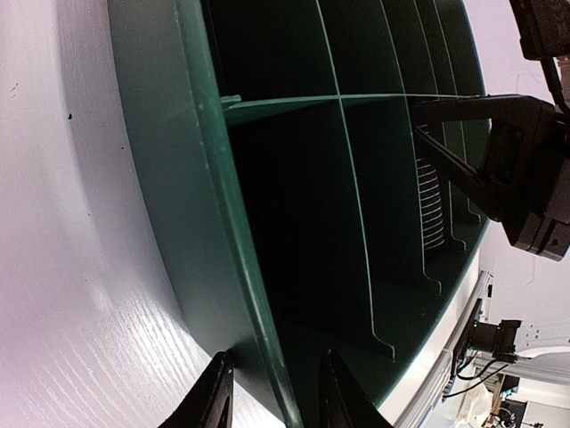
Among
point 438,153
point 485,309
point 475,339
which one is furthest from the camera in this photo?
point 485,309

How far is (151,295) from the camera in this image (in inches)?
4.93

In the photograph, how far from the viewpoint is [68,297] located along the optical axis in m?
0.100

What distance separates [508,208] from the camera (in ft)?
0.397

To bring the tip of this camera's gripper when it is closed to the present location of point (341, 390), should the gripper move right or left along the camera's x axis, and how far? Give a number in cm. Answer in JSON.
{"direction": "right", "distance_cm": 1.7}

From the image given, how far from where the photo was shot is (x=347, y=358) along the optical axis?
0.126m

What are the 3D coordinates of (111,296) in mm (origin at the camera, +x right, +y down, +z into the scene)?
(-70, 37, 113)

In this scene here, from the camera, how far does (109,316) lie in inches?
4.40

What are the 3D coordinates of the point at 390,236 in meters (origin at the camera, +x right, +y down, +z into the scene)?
(0.065, 0.016, 0.165)

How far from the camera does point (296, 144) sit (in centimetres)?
12.4

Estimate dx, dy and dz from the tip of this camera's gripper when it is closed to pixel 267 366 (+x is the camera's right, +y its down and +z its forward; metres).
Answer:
(-0.002, -0.009, -0.016)

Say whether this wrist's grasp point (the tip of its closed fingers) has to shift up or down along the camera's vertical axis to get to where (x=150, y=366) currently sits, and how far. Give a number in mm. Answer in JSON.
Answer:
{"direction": "down", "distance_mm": 23}

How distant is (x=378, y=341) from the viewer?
0.124 meters

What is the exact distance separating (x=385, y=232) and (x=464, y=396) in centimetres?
94.9

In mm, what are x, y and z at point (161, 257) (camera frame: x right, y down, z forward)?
(-51, 21, 127)

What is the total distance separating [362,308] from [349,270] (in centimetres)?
1.9

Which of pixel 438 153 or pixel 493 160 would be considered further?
pixel 438 153

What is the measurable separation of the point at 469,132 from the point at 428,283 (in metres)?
0.134

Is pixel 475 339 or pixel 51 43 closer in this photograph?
pixel 51 43

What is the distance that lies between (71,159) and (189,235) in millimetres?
62

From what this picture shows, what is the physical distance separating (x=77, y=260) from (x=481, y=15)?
2.517ft

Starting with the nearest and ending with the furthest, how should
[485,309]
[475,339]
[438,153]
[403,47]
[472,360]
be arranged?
[438,153], [403,47], [475,339], [472,360], [485,309]

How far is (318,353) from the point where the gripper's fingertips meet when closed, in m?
0.046

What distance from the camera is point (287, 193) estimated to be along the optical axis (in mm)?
136

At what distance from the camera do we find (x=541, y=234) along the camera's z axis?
0.340 ft

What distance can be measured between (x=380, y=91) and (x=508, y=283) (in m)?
0.739

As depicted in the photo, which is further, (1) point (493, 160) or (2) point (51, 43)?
(1) point (493, 160)
